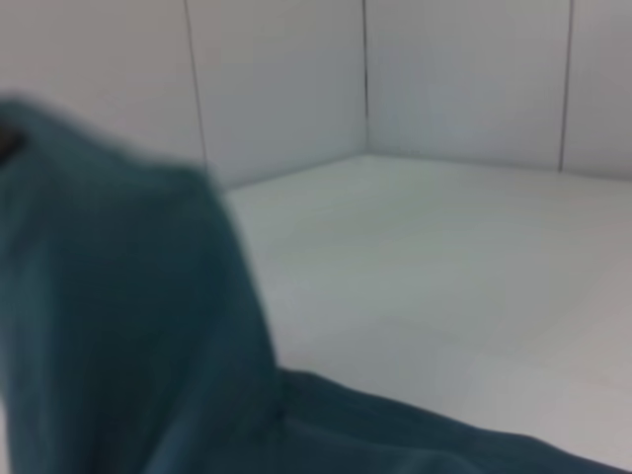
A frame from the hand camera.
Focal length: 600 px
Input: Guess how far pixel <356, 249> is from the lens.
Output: Around 66.6 centimetres.
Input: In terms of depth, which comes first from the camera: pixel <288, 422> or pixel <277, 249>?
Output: Pixel <288, 422>.
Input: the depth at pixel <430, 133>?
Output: Around 102.8 centimetres.
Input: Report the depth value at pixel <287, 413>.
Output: Around 35.8 centimetres.
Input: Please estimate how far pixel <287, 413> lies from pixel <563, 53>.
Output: Around 70.8 centimetres.
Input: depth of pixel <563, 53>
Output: Around 84.7 centimetres.
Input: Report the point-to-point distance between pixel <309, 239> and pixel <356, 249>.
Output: Around 7.7 centimetres.
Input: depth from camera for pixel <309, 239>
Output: Around 71.9 centimetres.
